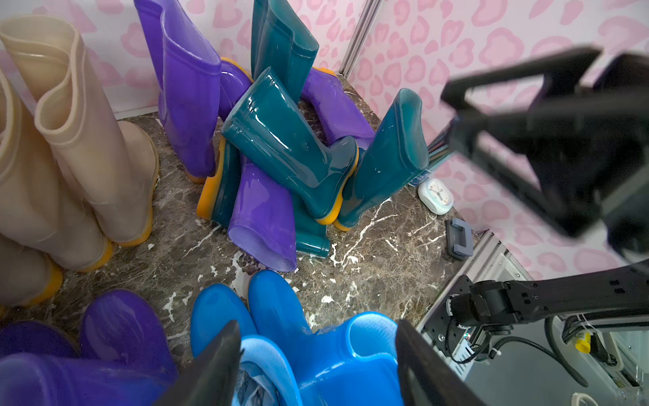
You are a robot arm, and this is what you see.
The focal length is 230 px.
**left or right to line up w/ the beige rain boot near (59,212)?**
left

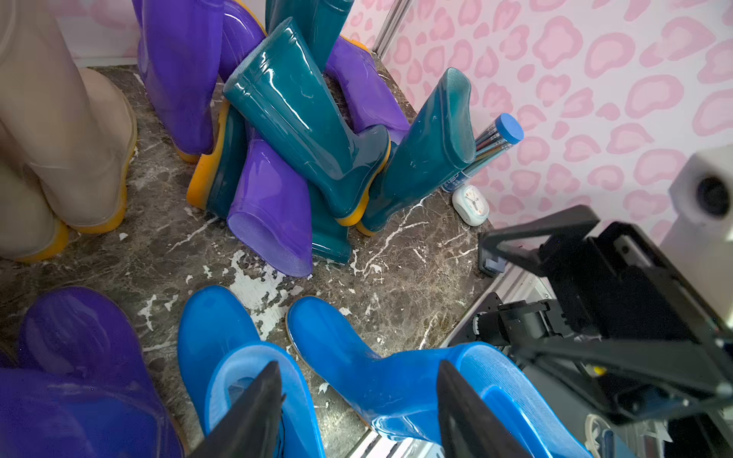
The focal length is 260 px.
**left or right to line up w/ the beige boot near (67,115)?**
left

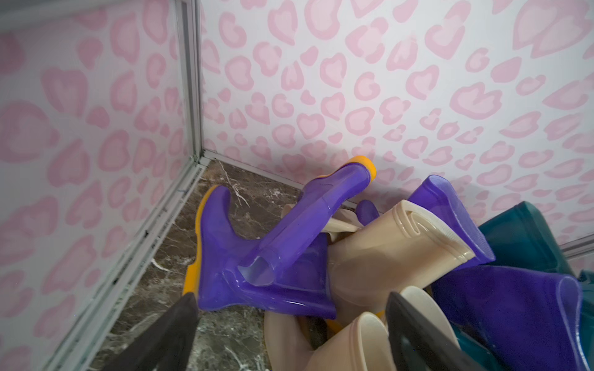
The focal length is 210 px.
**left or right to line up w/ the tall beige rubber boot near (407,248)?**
right

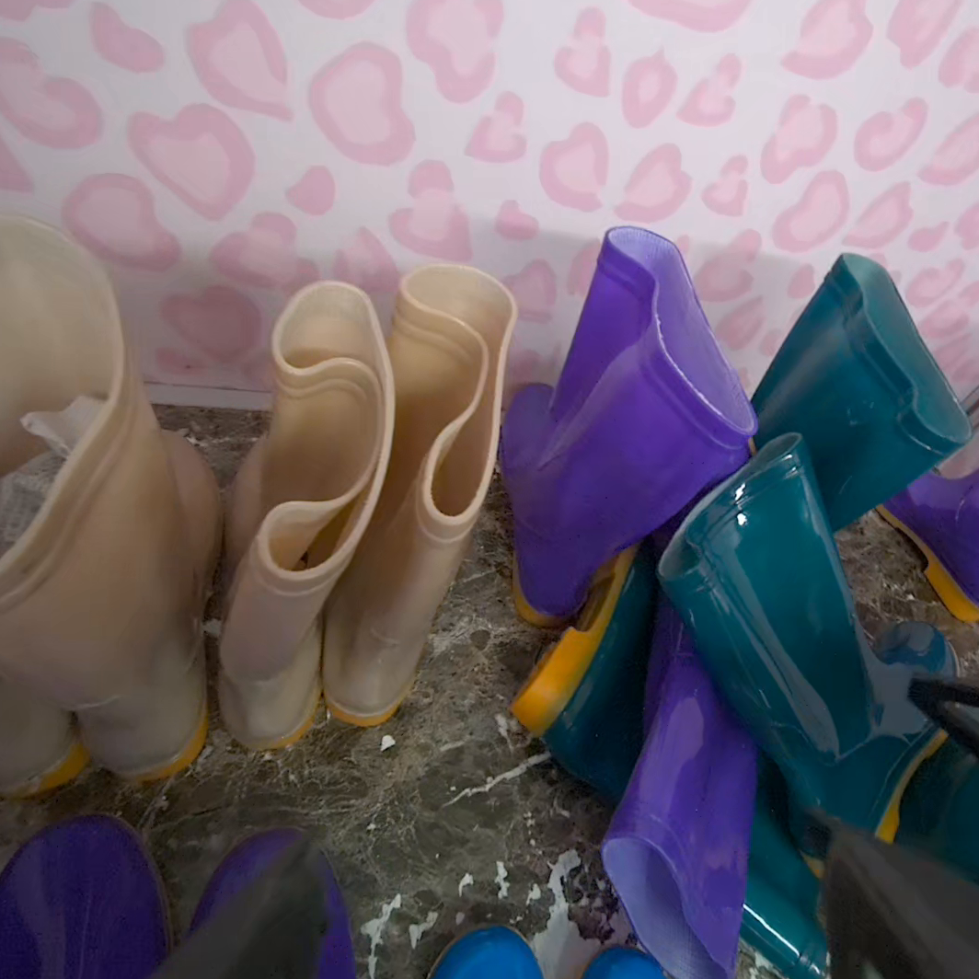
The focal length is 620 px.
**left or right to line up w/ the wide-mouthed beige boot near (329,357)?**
left

